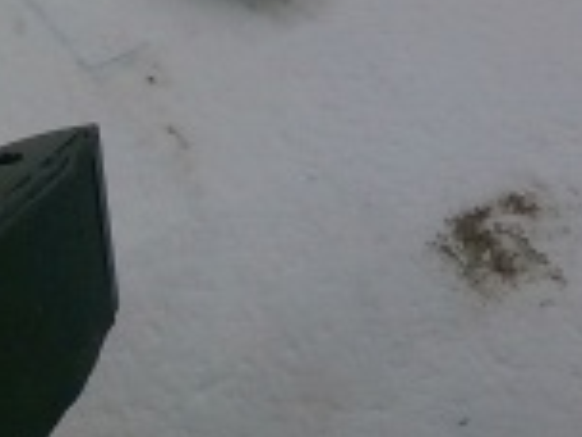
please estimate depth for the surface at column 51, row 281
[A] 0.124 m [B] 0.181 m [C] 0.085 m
[C]

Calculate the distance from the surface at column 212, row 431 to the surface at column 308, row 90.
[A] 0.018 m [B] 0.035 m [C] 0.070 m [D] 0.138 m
[C]

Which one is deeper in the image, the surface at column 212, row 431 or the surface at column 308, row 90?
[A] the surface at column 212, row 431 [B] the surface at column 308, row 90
[B]

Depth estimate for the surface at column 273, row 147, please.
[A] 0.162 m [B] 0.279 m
[A]

